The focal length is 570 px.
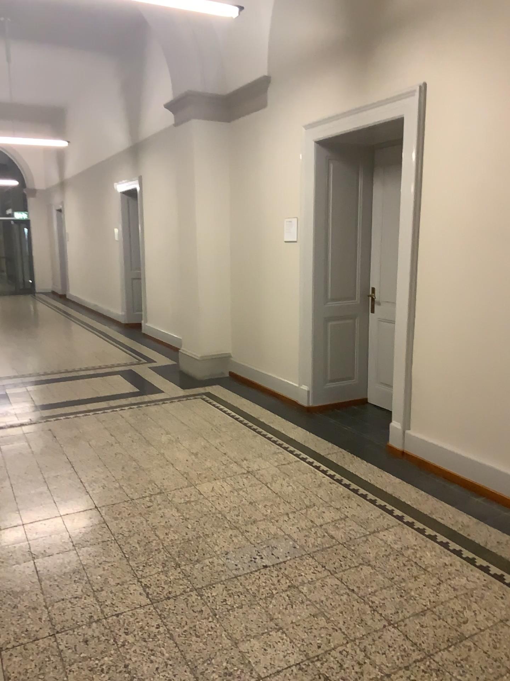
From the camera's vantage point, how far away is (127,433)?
4.50 metres

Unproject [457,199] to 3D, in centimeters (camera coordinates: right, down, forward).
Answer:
(125, -82, 347)

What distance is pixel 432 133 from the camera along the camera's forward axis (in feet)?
11.8

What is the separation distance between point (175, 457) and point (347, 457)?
48.4 inches

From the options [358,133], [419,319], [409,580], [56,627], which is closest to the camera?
[56,627]

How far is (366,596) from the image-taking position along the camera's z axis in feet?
8.07

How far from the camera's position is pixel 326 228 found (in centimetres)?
477

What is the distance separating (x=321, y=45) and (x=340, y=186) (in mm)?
1118

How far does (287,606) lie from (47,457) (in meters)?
2.30

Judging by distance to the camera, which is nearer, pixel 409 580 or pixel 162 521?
pixel 409 580

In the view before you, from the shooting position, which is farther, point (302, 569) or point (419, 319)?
point (419, 319)

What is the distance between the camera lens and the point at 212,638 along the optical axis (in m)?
2.21

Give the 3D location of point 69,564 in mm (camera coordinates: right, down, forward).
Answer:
(-884, 1103, 2705)

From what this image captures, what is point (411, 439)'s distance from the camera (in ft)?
13.1

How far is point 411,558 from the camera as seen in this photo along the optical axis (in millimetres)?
2738

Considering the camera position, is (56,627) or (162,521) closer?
(56,627)

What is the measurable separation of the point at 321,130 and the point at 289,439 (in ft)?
8.05

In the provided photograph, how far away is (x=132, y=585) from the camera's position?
2.54 metres

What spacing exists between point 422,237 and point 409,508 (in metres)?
1.75

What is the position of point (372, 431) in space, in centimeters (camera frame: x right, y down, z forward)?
(95, 79, 457)

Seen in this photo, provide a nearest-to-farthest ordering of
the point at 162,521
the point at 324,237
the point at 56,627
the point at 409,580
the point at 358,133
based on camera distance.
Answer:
the point at 56,627 → the point at 409,580 → the point at 162,521 → the point at 358,133 → the point at 324,237

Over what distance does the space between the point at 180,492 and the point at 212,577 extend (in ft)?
3.04

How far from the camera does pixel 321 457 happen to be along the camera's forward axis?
4027 mm
